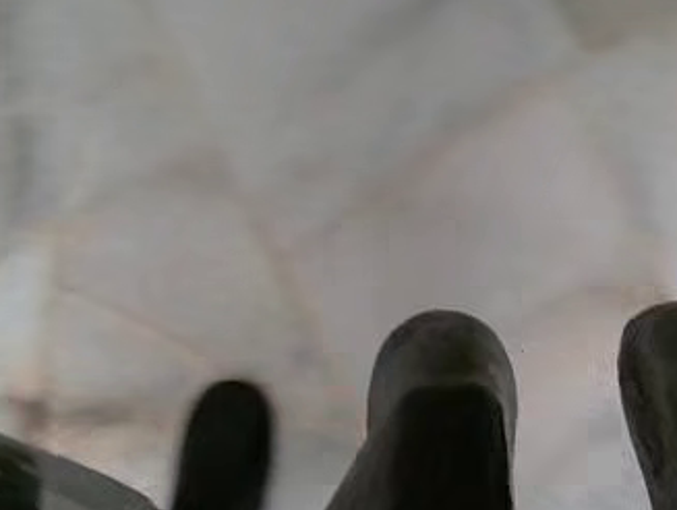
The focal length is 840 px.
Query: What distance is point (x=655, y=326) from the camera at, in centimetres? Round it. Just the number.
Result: 9
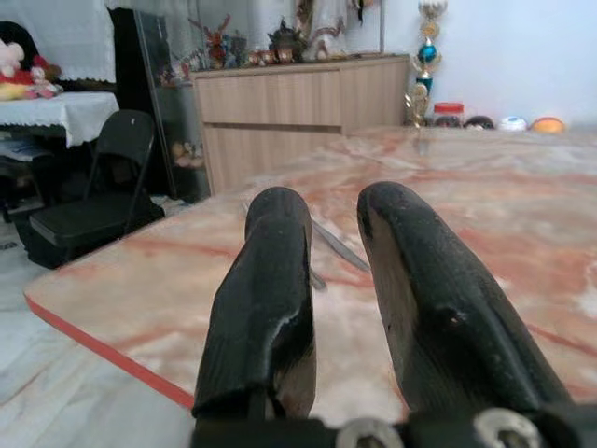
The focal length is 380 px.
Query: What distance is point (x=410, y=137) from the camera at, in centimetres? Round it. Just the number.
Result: 82
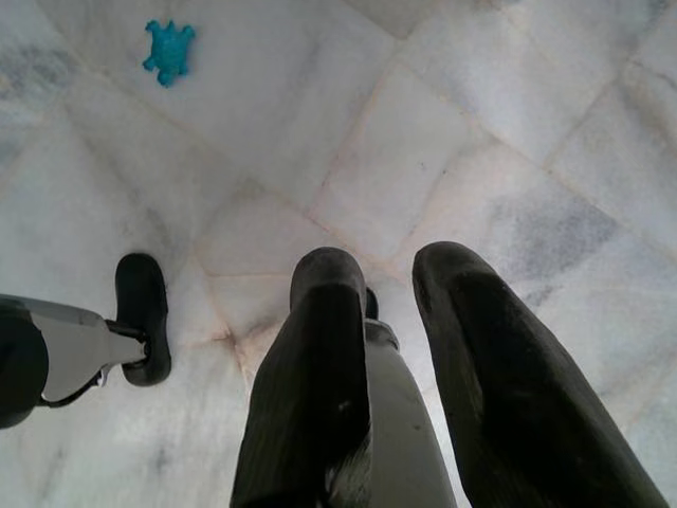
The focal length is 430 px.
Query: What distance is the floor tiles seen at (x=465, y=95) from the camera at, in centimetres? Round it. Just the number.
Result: 62
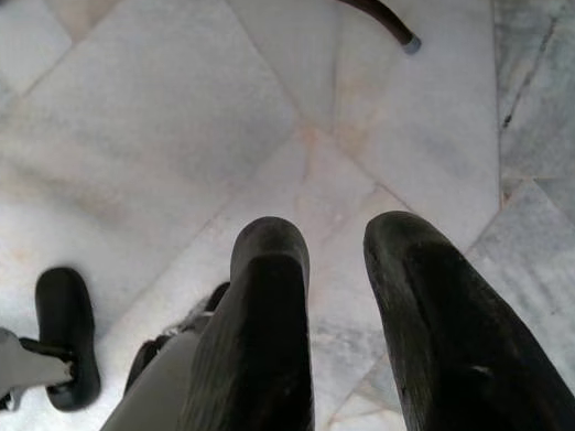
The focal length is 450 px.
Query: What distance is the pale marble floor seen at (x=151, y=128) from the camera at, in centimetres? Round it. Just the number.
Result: 65
